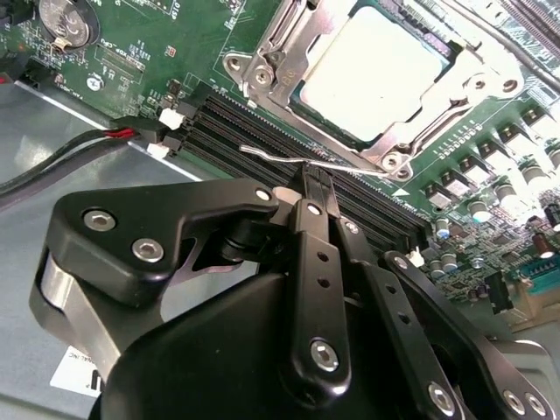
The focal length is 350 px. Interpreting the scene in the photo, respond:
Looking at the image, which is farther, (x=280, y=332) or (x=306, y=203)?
(x=306, y=203)

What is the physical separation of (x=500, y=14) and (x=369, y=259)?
0.308 feet

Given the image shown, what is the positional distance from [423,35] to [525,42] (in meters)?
0.035

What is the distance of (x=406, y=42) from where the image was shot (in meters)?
0.120

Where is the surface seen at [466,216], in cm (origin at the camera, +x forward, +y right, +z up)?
(18.2, 10.0, -0.5)

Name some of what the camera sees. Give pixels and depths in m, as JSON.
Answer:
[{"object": "silver cpu cover", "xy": [278, 54], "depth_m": 0.135}, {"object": "thin silver locking lever", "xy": [263, 153], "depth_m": 0.171}]

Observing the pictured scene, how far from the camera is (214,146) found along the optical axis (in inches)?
6.78

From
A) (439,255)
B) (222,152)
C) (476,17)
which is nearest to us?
(476,17)

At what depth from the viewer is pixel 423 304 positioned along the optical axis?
0.104m

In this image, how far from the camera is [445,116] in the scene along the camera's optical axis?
0.140 meters

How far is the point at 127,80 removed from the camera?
0.159 meters

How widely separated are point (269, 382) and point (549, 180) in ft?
0.516

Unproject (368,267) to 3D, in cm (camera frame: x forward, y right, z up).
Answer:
(10.1, 2.6, -1.7)

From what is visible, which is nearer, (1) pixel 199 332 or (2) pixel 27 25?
(1) pixel 199 332

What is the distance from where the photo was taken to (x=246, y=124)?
0.528 ft

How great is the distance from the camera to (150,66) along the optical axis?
0.499 feet

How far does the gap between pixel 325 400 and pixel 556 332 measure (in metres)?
0.189

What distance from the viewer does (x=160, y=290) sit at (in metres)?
0.072
